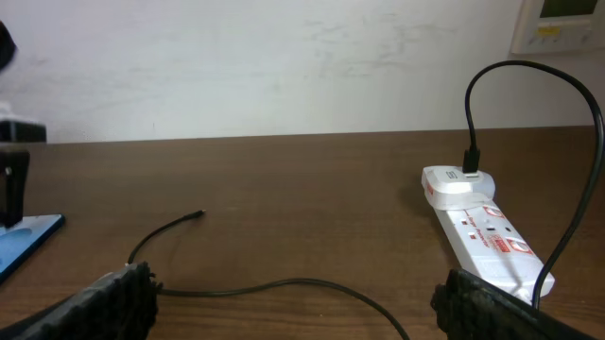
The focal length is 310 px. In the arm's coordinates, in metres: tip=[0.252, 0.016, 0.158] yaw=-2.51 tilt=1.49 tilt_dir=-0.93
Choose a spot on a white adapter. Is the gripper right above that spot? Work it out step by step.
White adapter: pixel (494, 254)
Going straight down, the gripper lands: below the image
Offset right in the image: about 0.172 m
Offset up in the image: about 0.148 m
Image right, in the arm's axes = (cos(yaw), sin(yaw)) = (cos(-2.51), sin(-2.51)) = (-0.807, -0.590)
Image up, in the arm's axes = (-sin(yaw), cos(yaw)) = (0.590, -0.807)
Move = offset right * image right + offset up * image up = 0.172 * (-0.807, -0.590) + 0.148 * (0.590, -0.807) = (-0.051, -0.221) m
New position = tip + move = (0.252, 0.016) + (-0.051, -0.221) = (0.201, -0.205) m
Length of the move = sqrt((-0.051)^2 + (-0.221)^2) = 0.227 m
Lined up (within 0.02 m)? 0.227 >= 0.02, so no
